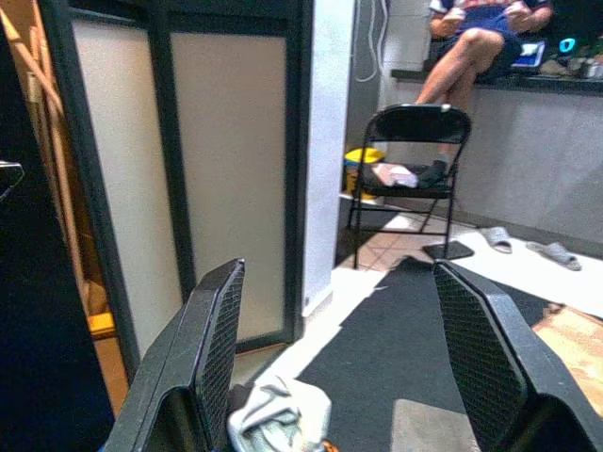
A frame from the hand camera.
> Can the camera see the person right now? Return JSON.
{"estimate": true}
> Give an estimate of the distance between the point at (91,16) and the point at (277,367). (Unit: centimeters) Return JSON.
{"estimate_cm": 102.4}
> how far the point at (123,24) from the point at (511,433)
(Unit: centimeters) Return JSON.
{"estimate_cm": 86.1}
